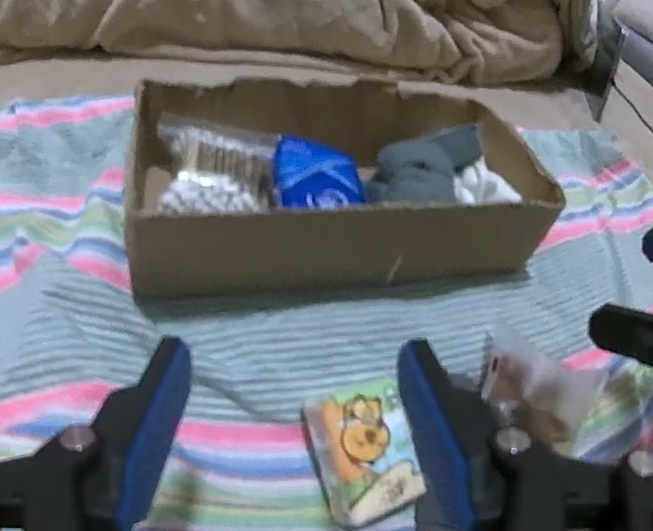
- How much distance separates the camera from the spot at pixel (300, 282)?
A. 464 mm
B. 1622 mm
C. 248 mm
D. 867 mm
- C
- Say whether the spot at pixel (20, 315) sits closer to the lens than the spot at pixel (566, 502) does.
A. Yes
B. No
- B
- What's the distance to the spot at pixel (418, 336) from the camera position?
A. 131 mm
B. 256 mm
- B
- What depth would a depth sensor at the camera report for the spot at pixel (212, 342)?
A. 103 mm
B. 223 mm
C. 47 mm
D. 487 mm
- B
